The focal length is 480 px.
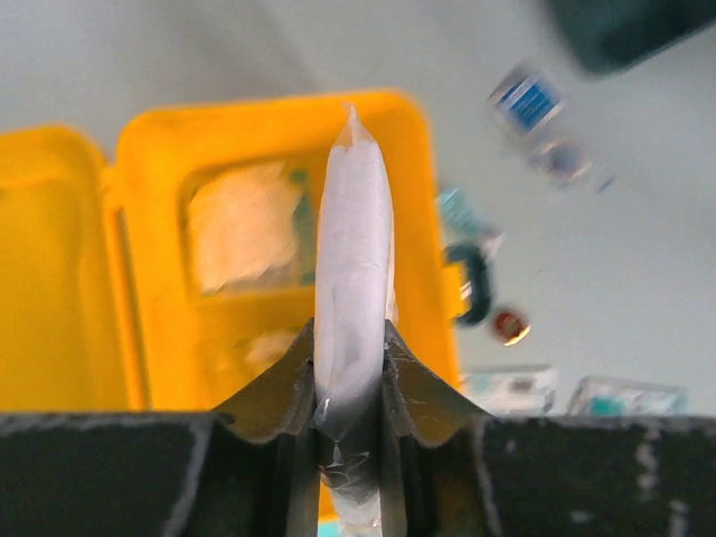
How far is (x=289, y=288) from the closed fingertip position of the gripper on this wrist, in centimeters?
18.2

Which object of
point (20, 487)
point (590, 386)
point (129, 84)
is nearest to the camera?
point (20, 487)

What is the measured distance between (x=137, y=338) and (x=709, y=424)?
24.3 cm

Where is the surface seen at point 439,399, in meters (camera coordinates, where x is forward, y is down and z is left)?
(0.084, 0.023, -0.014)

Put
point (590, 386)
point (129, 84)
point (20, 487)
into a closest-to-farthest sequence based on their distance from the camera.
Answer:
1. point (20, 487)
2. point (129, 84)
3. point (590, 386)

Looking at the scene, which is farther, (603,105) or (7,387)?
(603,105)

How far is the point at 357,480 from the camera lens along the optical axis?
0.356 feet

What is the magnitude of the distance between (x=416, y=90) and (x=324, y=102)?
0.161 meters

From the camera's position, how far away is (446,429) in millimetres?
70

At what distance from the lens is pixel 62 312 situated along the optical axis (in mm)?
256

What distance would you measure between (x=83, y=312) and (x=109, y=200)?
0.064m

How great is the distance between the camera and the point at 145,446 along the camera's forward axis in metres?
0.033

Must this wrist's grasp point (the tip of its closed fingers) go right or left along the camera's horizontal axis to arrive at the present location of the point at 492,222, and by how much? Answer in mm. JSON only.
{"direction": "right", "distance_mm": 111}

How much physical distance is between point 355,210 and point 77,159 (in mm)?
192

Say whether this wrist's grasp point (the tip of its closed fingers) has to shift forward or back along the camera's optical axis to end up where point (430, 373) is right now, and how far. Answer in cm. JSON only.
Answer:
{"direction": "back", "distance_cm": 5.0}

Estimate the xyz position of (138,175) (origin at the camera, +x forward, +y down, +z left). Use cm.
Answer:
(25.0, -4.9, 11.5)

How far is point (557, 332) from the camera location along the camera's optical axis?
400 millimetres

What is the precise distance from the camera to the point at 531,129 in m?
0.393

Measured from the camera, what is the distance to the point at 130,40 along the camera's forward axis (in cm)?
34.7

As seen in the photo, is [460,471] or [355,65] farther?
[355,65]

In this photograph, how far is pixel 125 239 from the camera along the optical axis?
0.239 m

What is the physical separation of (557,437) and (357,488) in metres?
0.088

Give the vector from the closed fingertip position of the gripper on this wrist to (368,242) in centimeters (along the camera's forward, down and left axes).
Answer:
(-3.9, -2.5, -0.4)

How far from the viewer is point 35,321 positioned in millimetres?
258

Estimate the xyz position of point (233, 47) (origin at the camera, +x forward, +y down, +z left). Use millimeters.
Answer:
(359, -165, 93)

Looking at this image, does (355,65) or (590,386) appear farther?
(590,386)

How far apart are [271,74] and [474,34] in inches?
6.65
